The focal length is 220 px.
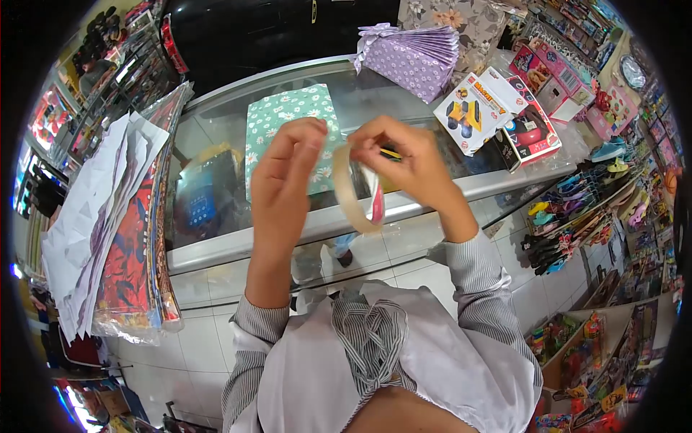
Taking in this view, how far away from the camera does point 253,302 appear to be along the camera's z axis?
234 mm

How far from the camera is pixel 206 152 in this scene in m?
0.480

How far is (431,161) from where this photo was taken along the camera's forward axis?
0.623ft

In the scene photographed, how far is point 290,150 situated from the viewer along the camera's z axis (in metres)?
0.160

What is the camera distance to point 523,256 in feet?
4.370

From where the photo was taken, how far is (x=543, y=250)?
1023 mm

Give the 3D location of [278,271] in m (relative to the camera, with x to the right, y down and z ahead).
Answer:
(-0.073, 0.048, 0.211)

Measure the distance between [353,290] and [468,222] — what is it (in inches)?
13.34

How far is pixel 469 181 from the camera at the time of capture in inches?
11.33

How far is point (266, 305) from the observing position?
0.239 meters

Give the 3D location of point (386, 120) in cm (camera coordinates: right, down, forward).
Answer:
(3.1, -9.0, 17.7)

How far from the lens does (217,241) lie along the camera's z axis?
252 millimetres

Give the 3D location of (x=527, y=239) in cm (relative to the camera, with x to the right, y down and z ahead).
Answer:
(116.4, 10.4, 112.5)
